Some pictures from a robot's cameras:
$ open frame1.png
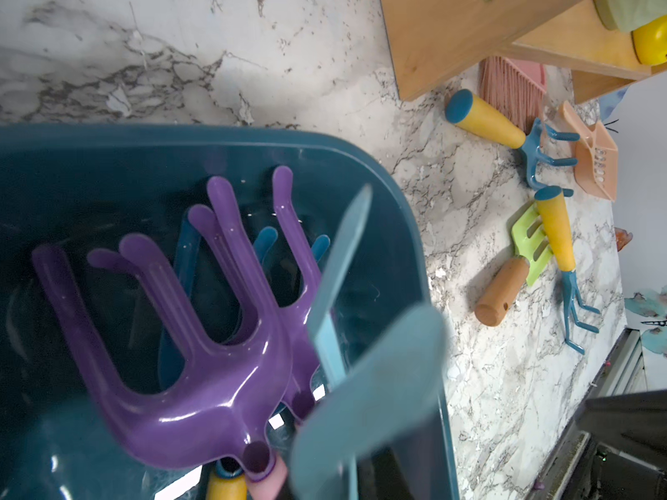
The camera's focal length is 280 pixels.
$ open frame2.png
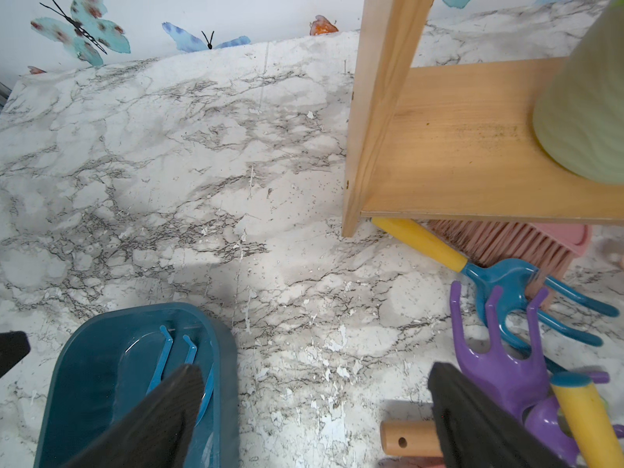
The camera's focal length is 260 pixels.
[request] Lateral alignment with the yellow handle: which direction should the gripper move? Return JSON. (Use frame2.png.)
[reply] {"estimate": "right"}
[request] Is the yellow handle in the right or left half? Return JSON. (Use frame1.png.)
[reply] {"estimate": "right"}
